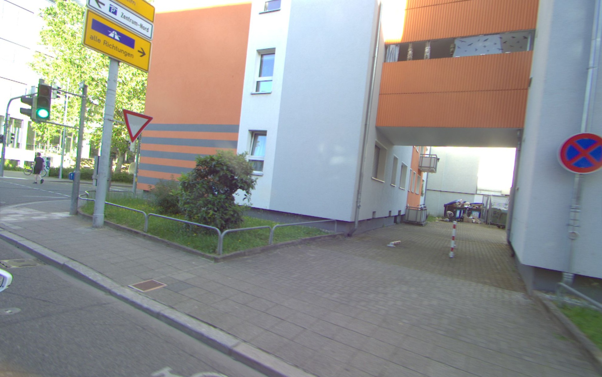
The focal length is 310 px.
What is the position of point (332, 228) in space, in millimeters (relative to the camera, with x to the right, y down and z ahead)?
(969, 956, 9804)

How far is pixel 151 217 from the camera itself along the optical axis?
24.9 feet

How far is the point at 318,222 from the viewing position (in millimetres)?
10058

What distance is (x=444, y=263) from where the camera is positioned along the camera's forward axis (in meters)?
7.25

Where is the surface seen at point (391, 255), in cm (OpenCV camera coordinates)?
(218, 137, 754)

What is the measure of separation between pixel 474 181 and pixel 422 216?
42.2ft

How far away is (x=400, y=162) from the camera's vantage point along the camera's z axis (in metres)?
15.8

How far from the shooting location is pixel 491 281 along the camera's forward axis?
594 cm

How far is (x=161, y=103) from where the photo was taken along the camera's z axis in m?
13.2

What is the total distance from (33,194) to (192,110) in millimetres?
7837

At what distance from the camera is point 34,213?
8.68 m

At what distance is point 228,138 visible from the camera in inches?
455

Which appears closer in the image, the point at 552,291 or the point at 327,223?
the point at 552,291

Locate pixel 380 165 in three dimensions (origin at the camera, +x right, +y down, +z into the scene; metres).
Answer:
(3.27, -1.26, 13.01)

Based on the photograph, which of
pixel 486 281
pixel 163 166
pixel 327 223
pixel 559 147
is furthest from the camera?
pixel 163 166

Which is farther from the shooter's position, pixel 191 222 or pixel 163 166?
pixel 163 166

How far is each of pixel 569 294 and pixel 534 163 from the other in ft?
6.76

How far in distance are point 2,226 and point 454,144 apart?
13855 mm

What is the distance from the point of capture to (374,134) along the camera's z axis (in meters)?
10.8

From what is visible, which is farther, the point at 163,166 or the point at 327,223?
the point at 163,166

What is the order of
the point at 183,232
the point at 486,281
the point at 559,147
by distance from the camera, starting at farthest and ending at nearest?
1. the point at 183,232
2. the point at 486,281
3. the point at 559,147

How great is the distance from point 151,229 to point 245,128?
5451 millimetres

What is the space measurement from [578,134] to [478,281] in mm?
2831
